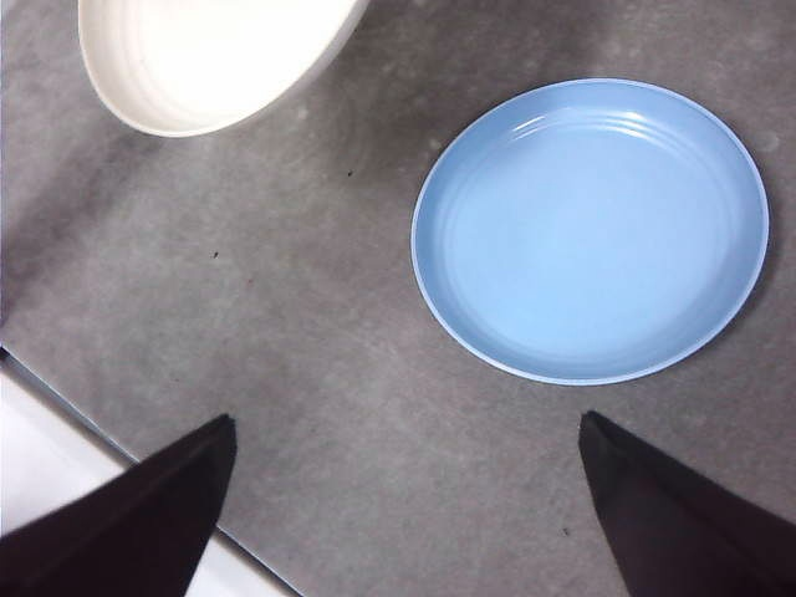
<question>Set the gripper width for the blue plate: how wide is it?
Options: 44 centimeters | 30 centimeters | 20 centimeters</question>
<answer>20 centimeters</answer>
